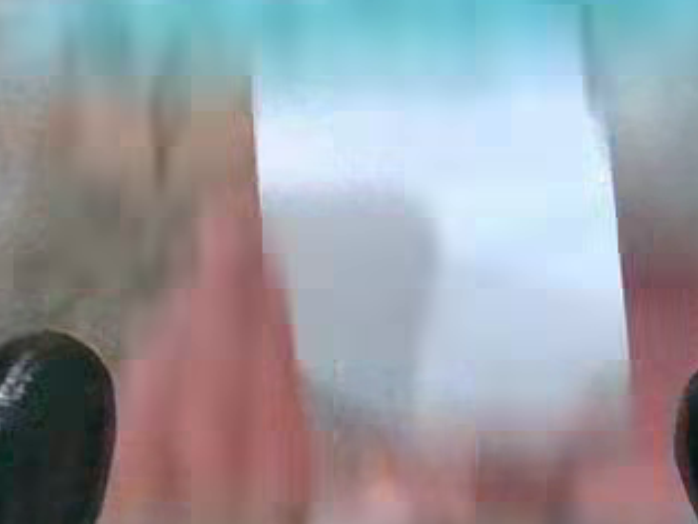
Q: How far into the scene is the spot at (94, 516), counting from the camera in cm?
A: Close to 10 cm.
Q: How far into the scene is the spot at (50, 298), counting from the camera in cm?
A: Close to 76 cm.
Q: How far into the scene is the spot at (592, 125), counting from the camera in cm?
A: Close to 12 cm.
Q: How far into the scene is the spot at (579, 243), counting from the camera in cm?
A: Close to 12 cm.
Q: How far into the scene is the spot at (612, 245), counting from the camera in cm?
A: Close to 12 cm.
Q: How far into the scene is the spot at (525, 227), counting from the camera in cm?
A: Close to 13 cm.
